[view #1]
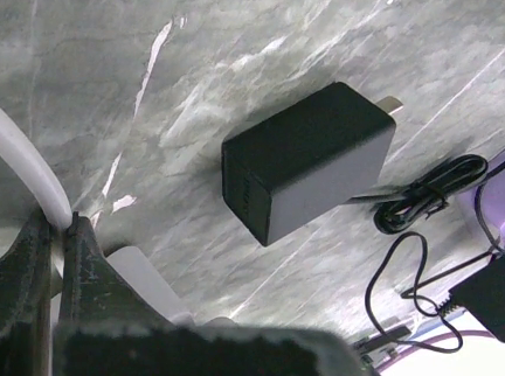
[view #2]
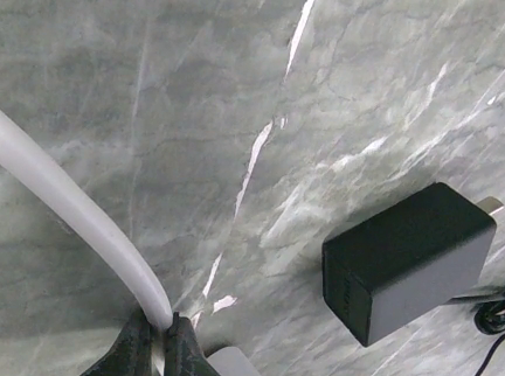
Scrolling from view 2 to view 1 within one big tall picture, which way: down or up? Down
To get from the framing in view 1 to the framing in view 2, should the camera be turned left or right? Left
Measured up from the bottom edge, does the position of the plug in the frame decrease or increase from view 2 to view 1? Increase
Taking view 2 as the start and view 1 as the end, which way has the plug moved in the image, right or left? Left
